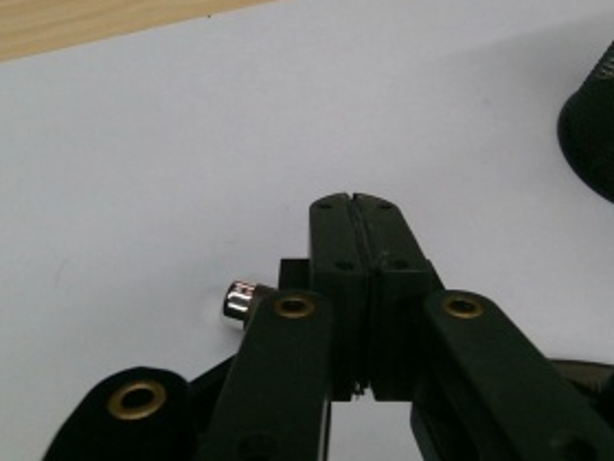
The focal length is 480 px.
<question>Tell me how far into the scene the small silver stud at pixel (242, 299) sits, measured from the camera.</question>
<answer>18.3 centimeters.</answer>
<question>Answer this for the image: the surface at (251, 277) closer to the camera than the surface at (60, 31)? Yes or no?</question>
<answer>Yes.</answer>
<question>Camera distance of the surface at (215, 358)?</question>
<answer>18.7 centimeters.</answer>
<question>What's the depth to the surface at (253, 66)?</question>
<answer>25.8 centimeters.</answer>
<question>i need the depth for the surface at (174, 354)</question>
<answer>18.7 centimeters.</answer>
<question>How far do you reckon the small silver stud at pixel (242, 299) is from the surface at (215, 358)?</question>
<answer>2.6 centimeters.</answer>
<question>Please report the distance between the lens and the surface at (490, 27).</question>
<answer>27.6 centimeters.</answer>
